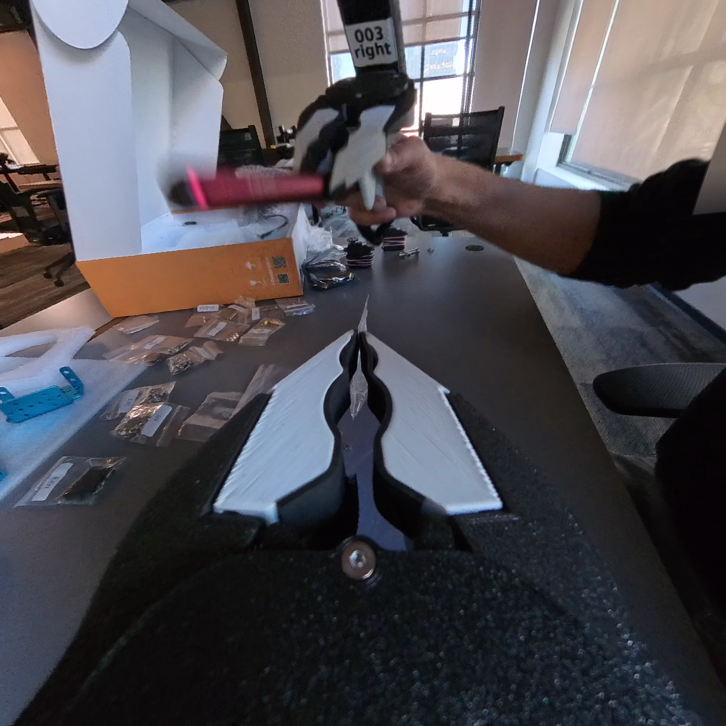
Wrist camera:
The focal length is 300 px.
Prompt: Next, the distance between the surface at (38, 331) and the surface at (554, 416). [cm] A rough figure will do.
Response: 66 cm

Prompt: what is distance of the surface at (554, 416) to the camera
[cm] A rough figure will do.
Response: 26 cm

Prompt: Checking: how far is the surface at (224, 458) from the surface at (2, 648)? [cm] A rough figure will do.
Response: 21 cm

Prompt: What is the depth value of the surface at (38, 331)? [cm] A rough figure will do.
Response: 44 cm

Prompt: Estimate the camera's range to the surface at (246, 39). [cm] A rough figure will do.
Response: 485 cm

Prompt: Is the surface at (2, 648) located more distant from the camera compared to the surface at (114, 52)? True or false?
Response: False

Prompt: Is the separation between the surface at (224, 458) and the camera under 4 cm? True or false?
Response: False

